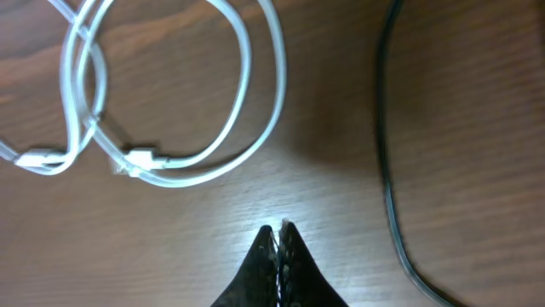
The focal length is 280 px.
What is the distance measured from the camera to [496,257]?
12.5cm

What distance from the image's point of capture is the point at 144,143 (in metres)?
0.15

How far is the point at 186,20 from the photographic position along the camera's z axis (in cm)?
13.7

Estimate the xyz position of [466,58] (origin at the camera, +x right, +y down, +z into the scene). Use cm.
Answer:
(8.2, -3.9, 11.5)

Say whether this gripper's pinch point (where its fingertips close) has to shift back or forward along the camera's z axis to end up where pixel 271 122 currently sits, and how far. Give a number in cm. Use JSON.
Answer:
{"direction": "forward", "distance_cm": 4.1}

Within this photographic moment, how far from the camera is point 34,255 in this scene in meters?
0.18

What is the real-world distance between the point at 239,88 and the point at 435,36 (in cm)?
8.9

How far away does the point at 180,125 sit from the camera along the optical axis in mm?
147

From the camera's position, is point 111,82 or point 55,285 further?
point 55,285

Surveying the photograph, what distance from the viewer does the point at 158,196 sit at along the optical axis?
157 mm

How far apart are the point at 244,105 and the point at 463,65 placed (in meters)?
0.10

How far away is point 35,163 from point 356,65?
7.79 inches

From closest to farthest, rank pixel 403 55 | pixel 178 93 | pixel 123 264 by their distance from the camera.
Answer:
pixel 403 55, pixel 178 93, pixel 123 264

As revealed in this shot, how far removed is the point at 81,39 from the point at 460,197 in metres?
0.21

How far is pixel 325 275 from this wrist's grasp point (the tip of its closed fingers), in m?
0.06

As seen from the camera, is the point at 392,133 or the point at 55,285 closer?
the point at 392,133

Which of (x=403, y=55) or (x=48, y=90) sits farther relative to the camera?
(x=48, y=90)

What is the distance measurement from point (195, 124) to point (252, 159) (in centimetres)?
3.6

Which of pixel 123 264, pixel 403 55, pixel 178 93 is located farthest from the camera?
pixel 123 264

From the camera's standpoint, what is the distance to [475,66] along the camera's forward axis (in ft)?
0.38

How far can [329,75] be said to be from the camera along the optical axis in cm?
12.7

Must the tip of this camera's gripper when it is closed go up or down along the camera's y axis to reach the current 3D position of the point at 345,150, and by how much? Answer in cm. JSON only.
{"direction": "up", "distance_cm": 3.6}

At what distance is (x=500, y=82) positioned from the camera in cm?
11.4

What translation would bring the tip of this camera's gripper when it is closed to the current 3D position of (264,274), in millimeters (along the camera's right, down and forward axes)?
(-1, -4, -26)

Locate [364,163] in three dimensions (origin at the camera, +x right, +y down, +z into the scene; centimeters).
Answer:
(4.4, 0.5, 13.0)

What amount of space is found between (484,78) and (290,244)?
108 mm

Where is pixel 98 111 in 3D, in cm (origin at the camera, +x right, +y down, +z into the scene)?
(-9.8, -2.3, 15.6)
